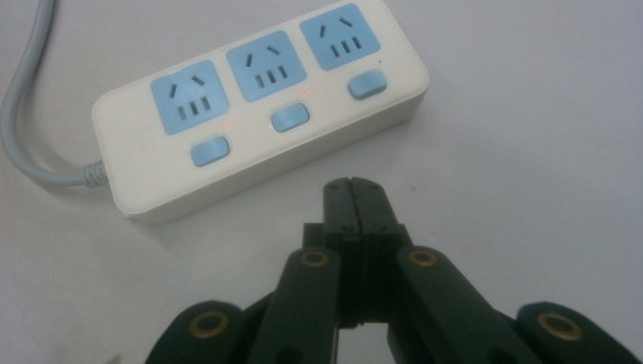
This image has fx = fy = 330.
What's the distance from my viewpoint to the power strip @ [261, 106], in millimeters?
164 millimeters, roughly.
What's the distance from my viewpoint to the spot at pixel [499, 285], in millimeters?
166 millimeters, roughly.
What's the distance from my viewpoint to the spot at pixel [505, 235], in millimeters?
173 millimeters, roughly.
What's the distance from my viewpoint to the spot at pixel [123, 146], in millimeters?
161 millimeters, roughly.
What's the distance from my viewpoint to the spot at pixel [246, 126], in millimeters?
162 millimeters, roughly.
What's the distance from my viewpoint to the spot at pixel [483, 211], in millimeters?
177 millimeters, roughly.
